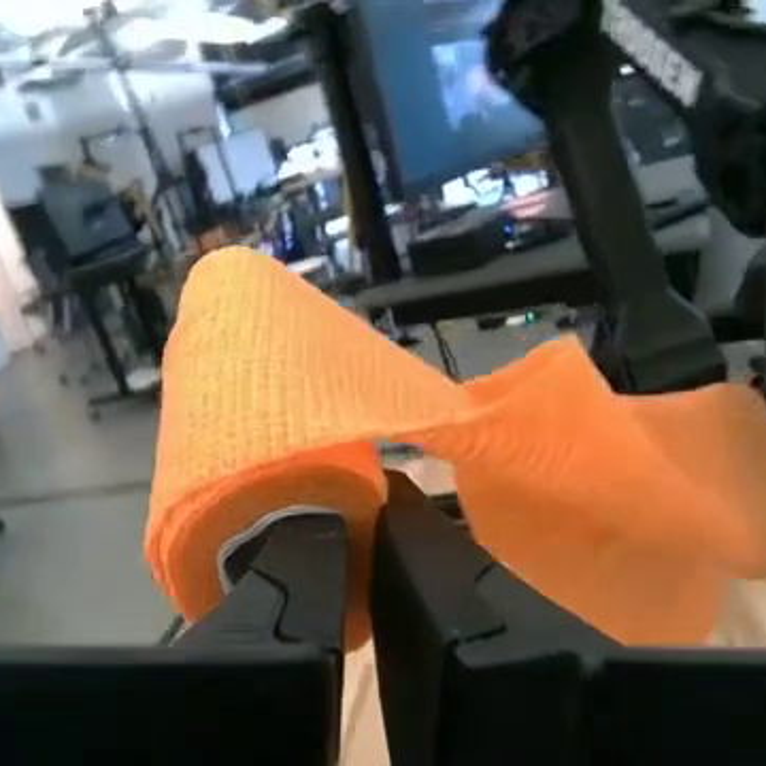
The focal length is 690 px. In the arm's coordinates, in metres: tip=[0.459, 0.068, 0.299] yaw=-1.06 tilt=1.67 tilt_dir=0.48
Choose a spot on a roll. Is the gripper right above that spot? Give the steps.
Roll: at (279, 379)
Going straight down, the gripper lands at: (356, 509)
Error right in the image ≈ -0.005 m
Error up in the image ≈ -0.001 m
Image right, in the arm's axes = (cos(yaw), sin(yaw)) = (cos(-1.06), sin(-1.06)) = (0.489, -0.872)
Image up, in the arm's axes = (-sin(yaw), cos(yaw)) = (0.872, 0.489)
Move = error right × image right + error up × image up = -0.005 × (0.489, -0.872) + (-0.001) × (0.872, 0.489) = (-0.003, 0.004) m
Goal = tip + move = (0.459, 0.068) + (-0.003, 0.004) = (0.456, 0.072) m
Length of the move = √((-0.003)² + 0.004²) = 0.005 m
Lined up (within 0.02 m)? 0.005 < 0.02, so yes
